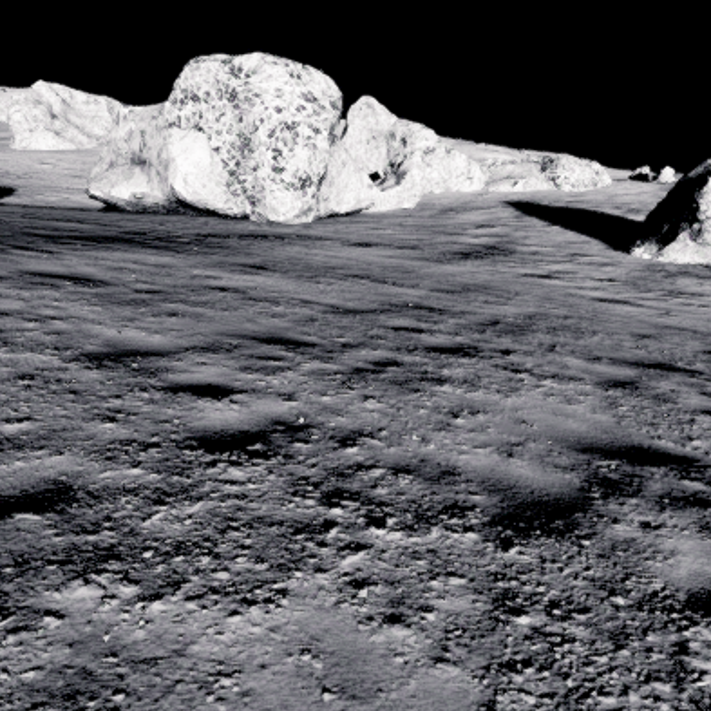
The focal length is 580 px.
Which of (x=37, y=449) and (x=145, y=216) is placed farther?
(x=145, y=216)

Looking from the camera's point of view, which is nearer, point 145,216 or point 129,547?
point 129,547

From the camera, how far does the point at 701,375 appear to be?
8.44 meters

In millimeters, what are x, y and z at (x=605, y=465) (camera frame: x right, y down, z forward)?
(2042, 873, 4785)

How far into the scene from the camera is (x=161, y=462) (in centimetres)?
387

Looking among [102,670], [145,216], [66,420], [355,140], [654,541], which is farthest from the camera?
[355,140]

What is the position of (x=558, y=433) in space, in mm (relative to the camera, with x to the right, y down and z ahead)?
(1862, 684, 5350)

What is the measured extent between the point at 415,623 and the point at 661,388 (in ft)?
19.6

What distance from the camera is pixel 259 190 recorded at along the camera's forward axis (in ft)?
82.0

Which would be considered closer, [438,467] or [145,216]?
[438,467]

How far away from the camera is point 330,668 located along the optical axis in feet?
8.10

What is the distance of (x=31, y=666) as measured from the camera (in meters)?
2.30

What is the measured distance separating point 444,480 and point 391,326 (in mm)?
4705

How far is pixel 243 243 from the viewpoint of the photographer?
1667 cm

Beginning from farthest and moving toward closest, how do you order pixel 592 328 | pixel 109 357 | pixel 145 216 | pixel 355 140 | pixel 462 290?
1. pixel 355 140
2. pixel 145 216
3. pixel 462 290
4. pixel 592 328
5. pixel 109 357

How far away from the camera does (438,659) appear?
2.59 m

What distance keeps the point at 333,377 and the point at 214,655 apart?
3712mm

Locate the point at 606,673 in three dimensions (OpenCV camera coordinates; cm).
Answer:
(110, 136, 264)

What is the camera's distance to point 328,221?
94.0 feet

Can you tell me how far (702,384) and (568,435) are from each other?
3857 mm

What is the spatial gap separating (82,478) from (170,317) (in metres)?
4.11

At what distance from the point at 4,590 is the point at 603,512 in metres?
3.48

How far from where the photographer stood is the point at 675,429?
5.91 metres
